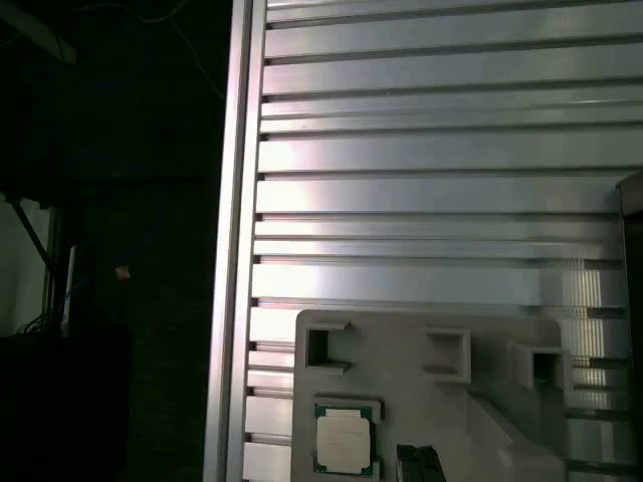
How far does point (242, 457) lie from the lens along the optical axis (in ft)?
1.131

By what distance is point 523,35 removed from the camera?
355mm

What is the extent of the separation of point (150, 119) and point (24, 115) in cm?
46.6

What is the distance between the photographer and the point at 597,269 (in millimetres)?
341

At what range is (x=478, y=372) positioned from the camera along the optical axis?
1.111 feet

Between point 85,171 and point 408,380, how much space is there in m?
1.434

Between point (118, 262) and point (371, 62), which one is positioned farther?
point (118, 262)

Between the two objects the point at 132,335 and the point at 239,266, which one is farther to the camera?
the point at 132,335

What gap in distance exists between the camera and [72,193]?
136.0 cm

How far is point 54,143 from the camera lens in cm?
139.5

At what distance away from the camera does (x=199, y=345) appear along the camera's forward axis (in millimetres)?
1312

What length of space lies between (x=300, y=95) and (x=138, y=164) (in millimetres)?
1194

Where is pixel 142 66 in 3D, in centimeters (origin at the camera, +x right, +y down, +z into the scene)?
(-63.4, -63.4, 138.7)

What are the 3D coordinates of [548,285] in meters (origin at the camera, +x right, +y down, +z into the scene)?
(0.197, 0.034, 0.346)

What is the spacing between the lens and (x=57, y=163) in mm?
1394

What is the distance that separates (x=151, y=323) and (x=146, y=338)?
53 millimetres

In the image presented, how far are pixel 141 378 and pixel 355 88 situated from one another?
1.286 metres

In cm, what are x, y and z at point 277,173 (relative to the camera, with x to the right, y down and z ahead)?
(-4.0, -6.7, 36.3)

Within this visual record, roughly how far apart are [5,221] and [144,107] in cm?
59.5

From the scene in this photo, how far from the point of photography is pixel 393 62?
0.360 m

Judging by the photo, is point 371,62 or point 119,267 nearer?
point 371,62
